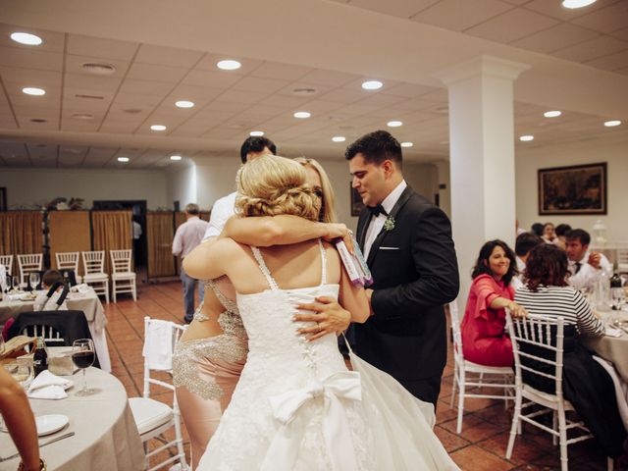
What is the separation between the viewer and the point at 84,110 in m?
6.54

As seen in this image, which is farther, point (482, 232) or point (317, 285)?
point (482, 232)

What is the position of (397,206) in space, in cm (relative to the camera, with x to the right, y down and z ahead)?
(35, -12, 203)

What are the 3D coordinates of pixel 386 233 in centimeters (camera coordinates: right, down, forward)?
(30, -1, 202)

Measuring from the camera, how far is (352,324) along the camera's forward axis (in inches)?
86.1

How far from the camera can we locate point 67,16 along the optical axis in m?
3.49

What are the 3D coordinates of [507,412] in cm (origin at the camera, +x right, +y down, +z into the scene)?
(151, 138, 376)

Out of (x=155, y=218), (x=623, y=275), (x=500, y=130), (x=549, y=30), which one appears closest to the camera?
(x=549, y=30)

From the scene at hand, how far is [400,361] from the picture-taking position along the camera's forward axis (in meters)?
1.96

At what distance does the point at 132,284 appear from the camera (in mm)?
9414

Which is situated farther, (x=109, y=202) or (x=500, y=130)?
(x=109, y=202)

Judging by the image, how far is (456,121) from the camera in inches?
194

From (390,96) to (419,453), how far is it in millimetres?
5198

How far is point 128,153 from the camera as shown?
11227 mm

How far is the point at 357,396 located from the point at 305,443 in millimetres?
213

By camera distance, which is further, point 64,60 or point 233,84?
point 233,84

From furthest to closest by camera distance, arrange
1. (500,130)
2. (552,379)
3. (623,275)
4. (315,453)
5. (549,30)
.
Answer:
(623,275), (500,130), (549,30), (552,379), (315,453)

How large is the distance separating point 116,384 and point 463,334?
2.53 meters

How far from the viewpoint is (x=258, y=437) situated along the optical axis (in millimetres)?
1428

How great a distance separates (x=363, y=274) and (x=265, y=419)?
22.2 inches

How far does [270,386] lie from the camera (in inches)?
58.4

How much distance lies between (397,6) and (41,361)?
3.21 m

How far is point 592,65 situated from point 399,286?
4561 millimetres
